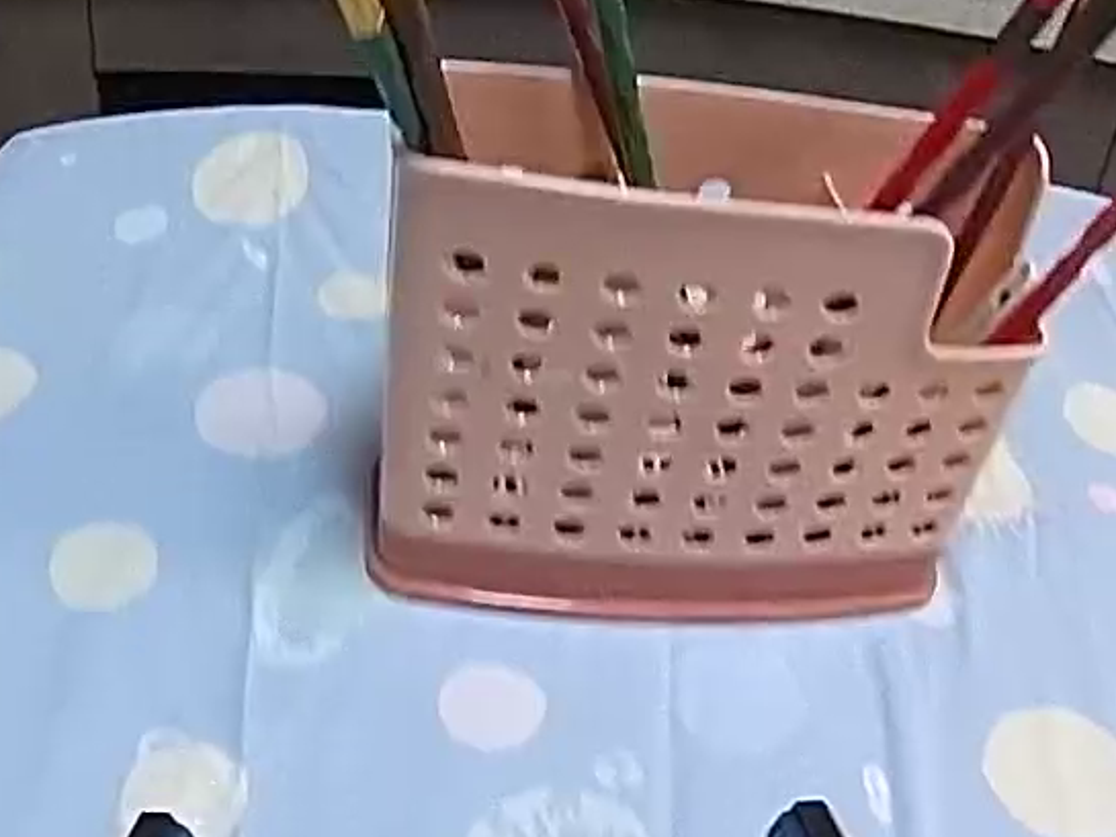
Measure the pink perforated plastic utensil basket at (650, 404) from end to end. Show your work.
True size: about 15.8 cm
Edge pixels: (691, 618), (729, 87)
Size in the image = sqrt((729 - 691)^2 + (618 - 87)^2) = 532 px
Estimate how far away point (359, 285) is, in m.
0.491
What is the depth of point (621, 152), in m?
0.329
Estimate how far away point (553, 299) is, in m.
0.304
